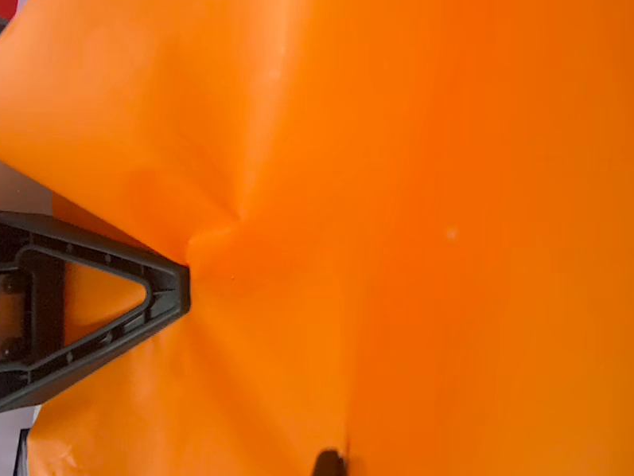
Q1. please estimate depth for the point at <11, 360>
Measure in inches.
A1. 8.1in

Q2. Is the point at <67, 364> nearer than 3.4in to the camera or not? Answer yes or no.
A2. No

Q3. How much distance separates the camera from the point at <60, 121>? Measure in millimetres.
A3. 149mm

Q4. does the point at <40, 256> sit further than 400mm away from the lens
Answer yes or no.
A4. No

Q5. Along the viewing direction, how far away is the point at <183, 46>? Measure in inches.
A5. 4.7in

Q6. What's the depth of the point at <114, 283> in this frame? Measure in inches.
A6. 8.2in

